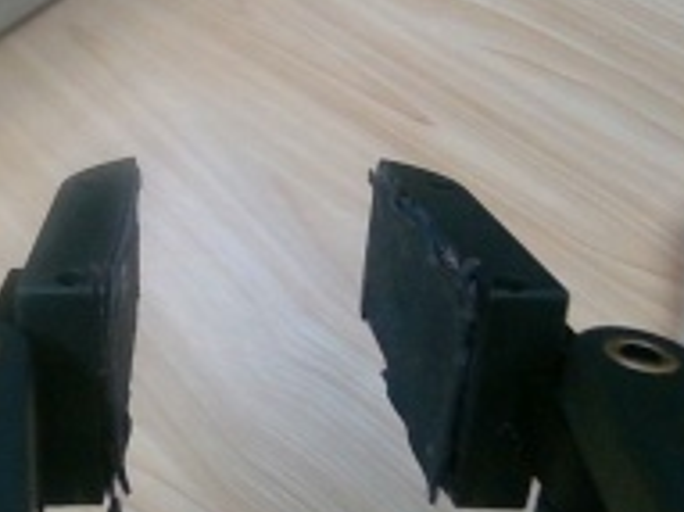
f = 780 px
Give me the range from the camera to pixel column 632, row 119. Use a full sentence.
Answer: The range from the camera to pixel column 632, row 119 is 31 centimeters.
Depth estimate for pixel column 349, row 320, please. Use a full sentence.
Answer: Judging by eye, pixel column 349, row 320 is 25 centimeters from the camera.
What's the range from the camera to pixel column 148, row 374? Tell me briefly.
Answer: The depth at pixel column 148, row 374 is 24 centimeters.
Report the depth value at pixel column 252, row 166. Use a full sentence.
Answer: Pixel column 252, row 166 appears at a camera distance of 28 centimeters.
